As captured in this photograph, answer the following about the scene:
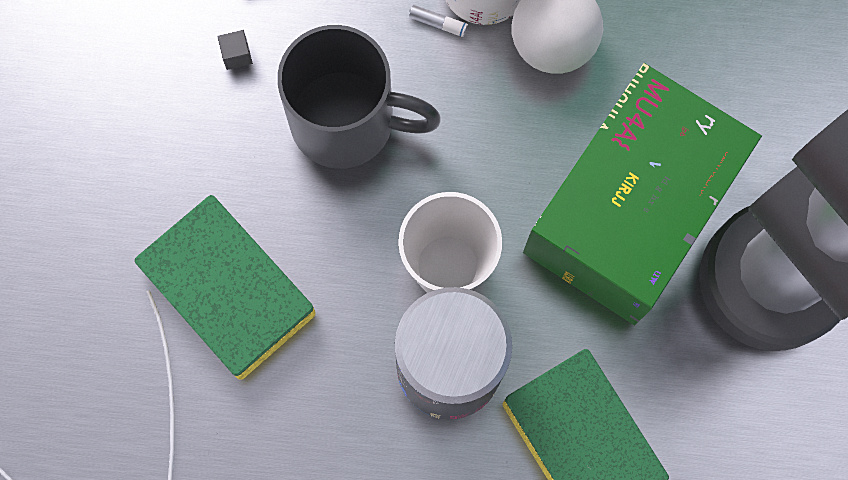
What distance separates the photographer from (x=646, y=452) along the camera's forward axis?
84.9cm

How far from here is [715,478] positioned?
879 mm

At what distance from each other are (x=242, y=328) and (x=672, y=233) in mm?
302

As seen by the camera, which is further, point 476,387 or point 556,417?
point 556,417

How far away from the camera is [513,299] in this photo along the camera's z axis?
0.908 m

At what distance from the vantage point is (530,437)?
851 mm

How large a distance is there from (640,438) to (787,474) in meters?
0.115

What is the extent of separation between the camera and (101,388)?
891 mm

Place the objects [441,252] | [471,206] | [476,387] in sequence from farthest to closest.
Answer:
[441,252], [471,206], [476,387]

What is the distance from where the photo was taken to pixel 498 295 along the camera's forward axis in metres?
0.909

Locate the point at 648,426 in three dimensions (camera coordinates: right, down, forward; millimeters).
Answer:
(158, 131, 888)

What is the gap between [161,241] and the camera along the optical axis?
889 millimetres

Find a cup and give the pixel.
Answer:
(450,241)

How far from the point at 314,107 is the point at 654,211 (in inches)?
10.39

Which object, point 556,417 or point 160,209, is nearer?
point 556,417

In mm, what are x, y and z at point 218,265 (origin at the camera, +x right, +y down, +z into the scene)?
(-144, 18, 885)

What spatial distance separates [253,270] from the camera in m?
0.885

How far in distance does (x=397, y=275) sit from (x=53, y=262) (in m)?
0.249

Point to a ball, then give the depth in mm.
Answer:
(557, 33), 890 mm
